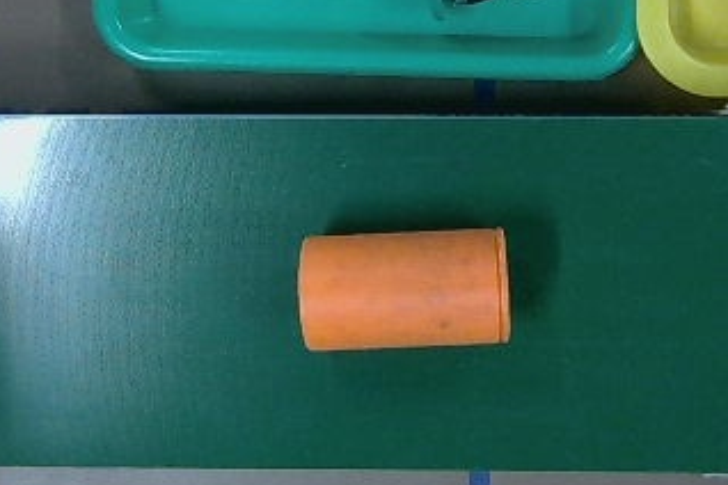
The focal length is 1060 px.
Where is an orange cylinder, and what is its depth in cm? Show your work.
Location: (431, 289)
Opposite edges: (298, 294), (506, 285)
Span in the image = √((506 − 298)² + (294 − 285)²) = 208 px
Physical span ≈ 8.2 cm
Distance = focal length × physical span / span in the image = 1060 × 8.2 / 208 = 41.8 cm
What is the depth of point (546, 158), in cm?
44.2
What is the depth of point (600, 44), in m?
0.489
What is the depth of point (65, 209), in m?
0.445
